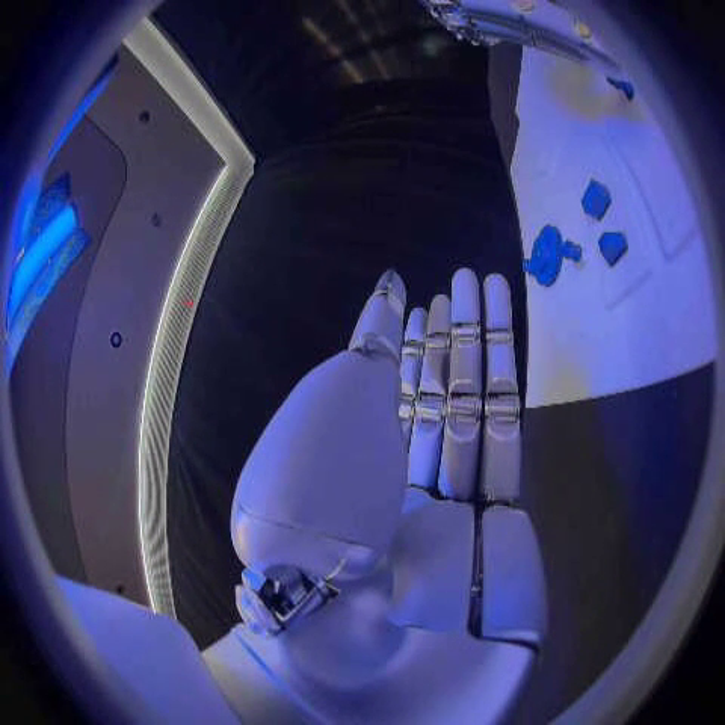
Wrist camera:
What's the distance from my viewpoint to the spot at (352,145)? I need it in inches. ~36.4 inches
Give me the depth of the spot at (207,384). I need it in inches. ~38.0 inches
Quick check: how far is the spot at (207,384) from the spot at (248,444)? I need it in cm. ~47.3 centimetres
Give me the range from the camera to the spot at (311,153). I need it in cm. ~104.9 centimetres
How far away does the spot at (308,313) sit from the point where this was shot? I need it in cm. ~78.4 centimetres
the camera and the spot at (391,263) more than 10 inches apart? yes
